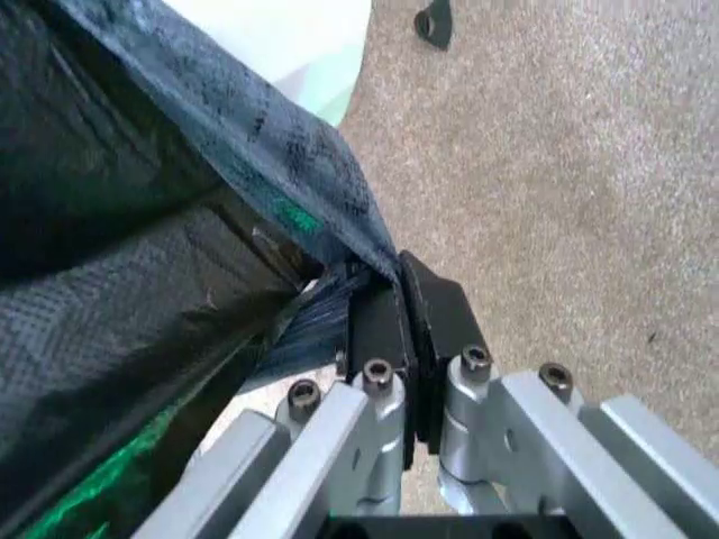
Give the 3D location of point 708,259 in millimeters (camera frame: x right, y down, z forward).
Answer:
(257, -7, 262)

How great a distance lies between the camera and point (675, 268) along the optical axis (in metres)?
0.273

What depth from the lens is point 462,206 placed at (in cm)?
38.6

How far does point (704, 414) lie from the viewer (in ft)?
0.849

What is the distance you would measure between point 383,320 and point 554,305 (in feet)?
0.902

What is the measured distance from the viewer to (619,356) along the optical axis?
0.961ft

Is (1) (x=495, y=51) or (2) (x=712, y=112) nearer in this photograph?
(2) (x=712, y=112)

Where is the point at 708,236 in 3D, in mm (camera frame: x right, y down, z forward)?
(257, -20, 262)

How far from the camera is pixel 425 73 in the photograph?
41.7 centimetres

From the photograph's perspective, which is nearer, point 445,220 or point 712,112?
point 712,112

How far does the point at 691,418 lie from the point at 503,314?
145 millimetres

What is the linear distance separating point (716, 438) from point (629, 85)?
0.687ft

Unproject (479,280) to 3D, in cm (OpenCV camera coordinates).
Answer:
(12.6, 0.6, 37.2)

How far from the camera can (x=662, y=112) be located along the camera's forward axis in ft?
0.922

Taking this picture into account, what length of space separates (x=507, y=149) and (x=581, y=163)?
0.218ft

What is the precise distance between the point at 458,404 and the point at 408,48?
410 millimetres

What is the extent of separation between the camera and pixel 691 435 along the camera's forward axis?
26.2 centimetres

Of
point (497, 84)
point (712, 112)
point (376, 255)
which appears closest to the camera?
point (376, 255)

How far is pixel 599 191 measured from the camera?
0.307 meters

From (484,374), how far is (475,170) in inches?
12.51

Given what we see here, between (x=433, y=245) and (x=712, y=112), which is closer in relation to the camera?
(x=712, y=112)

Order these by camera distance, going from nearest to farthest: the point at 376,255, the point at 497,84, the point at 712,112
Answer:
the point at 376,255 < the point at 712,112 < the point at 497,84

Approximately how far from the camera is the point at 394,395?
0.287 ft
